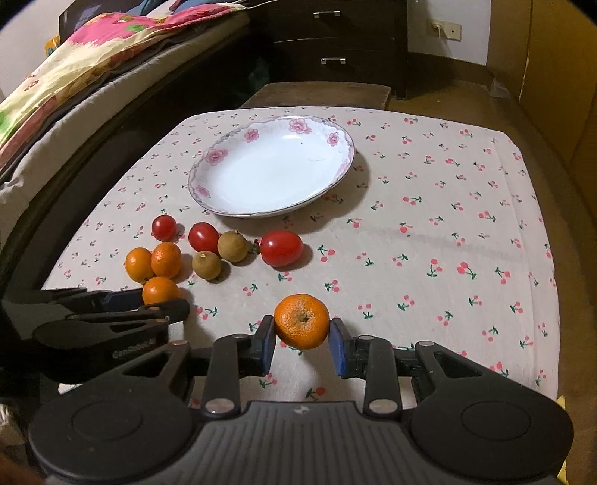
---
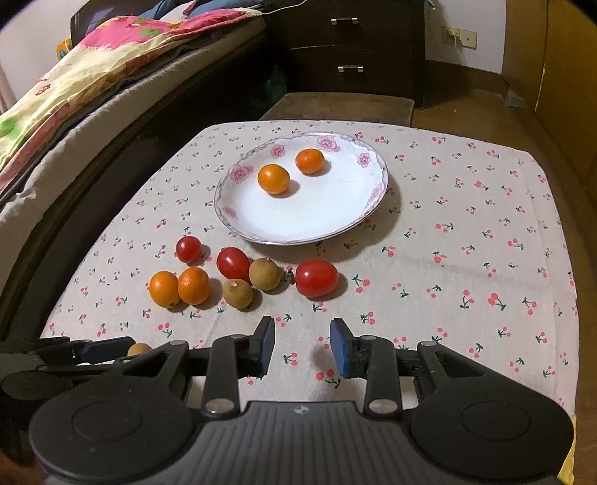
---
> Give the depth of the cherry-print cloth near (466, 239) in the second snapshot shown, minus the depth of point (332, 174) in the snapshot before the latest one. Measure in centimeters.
-4.2 centimetres
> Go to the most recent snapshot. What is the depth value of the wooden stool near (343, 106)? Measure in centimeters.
approx. 46.3 centimetres
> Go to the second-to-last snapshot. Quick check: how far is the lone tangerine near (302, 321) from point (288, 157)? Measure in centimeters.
approx. 24.5 centimetres
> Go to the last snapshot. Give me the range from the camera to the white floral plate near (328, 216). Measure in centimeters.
approx. 28.3 centimetres
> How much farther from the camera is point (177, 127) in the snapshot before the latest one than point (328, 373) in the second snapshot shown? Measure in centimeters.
26.6 centimetres
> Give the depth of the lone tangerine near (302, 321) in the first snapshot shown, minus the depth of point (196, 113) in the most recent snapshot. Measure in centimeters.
-42.8 centimetres
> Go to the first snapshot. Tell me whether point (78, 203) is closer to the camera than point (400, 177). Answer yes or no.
no
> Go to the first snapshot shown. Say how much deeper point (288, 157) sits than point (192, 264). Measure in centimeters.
approx. 8.9 centimetres
